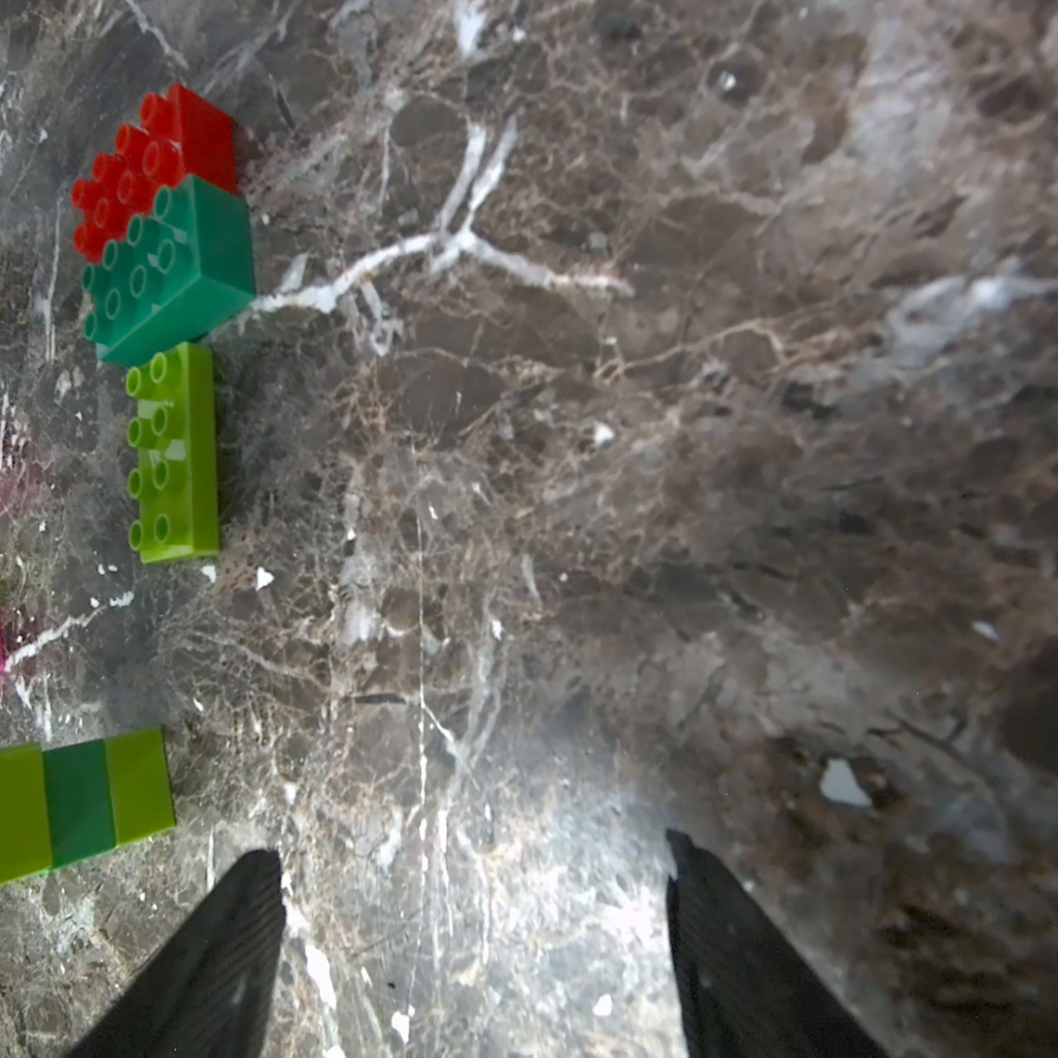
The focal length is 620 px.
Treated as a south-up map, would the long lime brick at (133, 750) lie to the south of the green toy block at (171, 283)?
no
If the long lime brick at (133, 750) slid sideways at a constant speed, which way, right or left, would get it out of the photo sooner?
left
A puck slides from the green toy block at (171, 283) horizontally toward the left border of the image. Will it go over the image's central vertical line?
no
